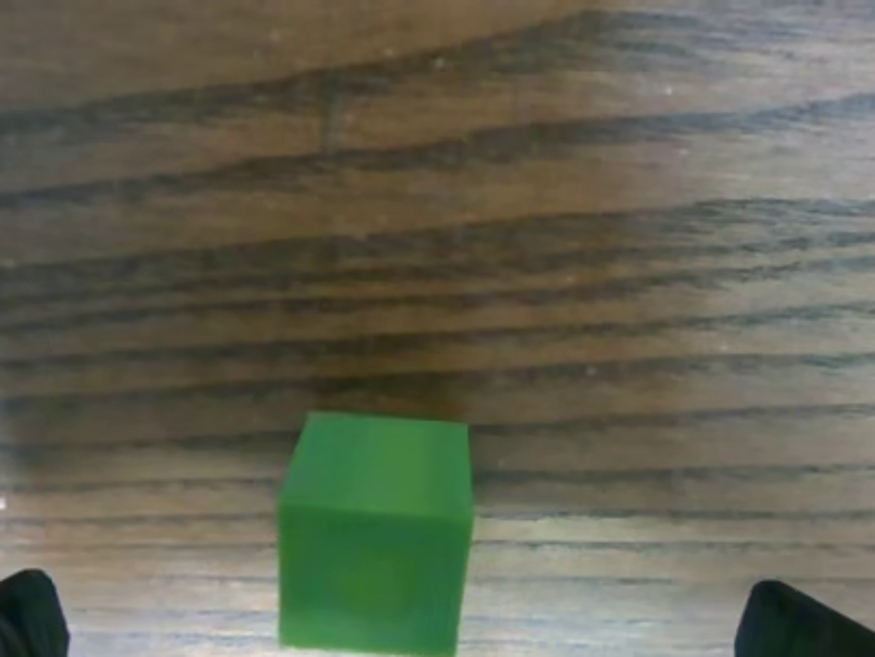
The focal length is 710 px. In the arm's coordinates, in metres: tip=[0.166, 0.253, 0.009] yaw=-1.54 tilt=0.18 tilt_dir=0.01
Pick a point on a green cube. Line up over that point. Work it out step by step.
Green cube: pixel (380, 534)
Going straight down, the gripper lands at: (402, 607)
Offset right in the picture ≈ -0.003 m
Offset up in the picture ≈ 0.012 m
Picture right, in the arm's axes = (cos(yaw), sin(yaw)) = (cos(-1.54), sin(-1.54)) = (0.031, -1.000)
Picture up, in the arm's axes = (-sin(yaw), cos(yaw)) = (1.000, 0.031)
Move = offset right × picture right + offset up × picture up = -0.003 × (0.031, -1.000) + 0.012 × (1.000, 0.031) = (0.012, 0.003) m
Goal = tip + move = (0.166, 0.253) + (0.012, 0.003) = (0.178, 0.256) m
Distance to move = √(0.012² + 0.003²) = 0.012 m
Lined up before moving (within 0.02 m)? 0.012 < 0.02, so yes
